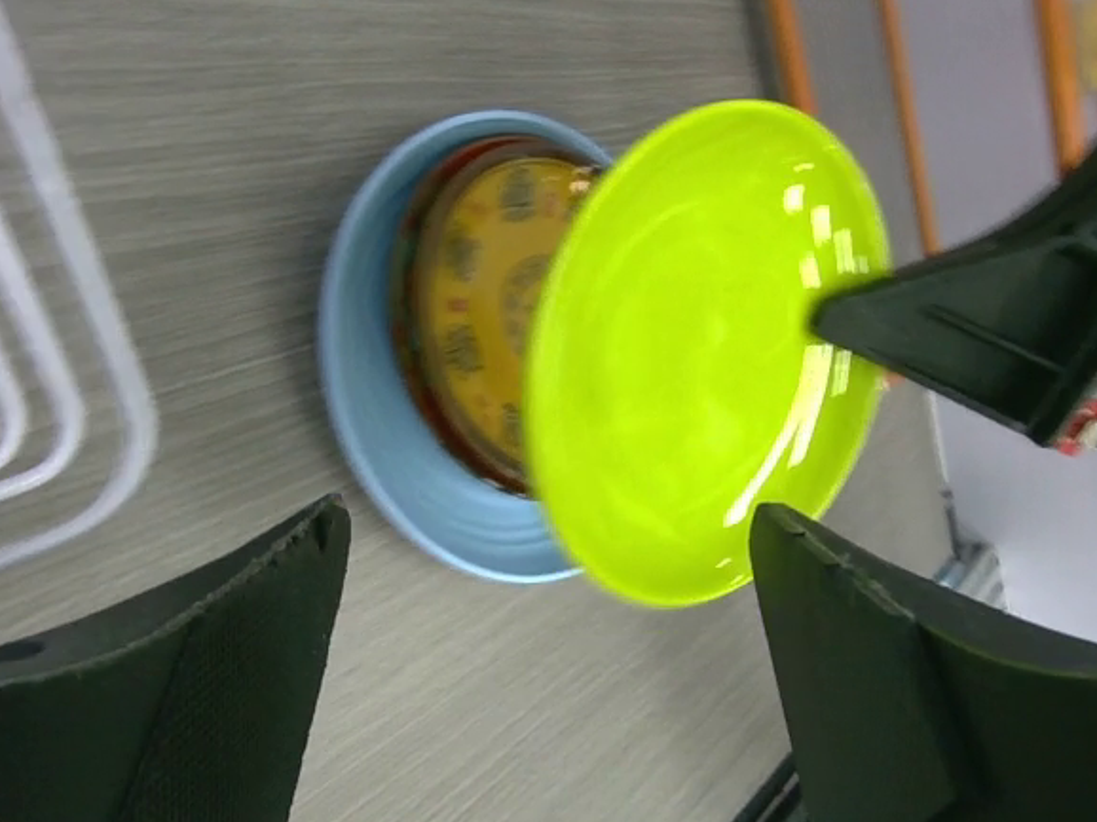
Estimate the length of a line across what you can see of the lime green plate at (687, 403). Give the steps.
Real size: about 14.2 cm
Edge pixels: (692, 601), (716, 105)
Size in the image = sqrt((716 - 692)^2 + (601 - 105)^2) = 497 px
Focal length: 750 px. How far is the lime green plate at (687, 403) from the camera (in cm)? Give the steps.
Depth = focal length * real size / size in the image = 750 * 14.2 / 497 = 21.4 cm
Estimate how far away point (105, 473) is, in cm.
22.8
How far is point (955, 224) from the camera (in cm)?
61.4
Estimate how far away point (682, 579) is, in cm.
23.0
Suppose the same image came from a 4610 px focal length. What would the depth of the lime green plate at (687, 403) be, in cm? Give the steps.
Depth = focal length * real size / size in the image = 4610 * 14.2 / 497 = 131.7 cm
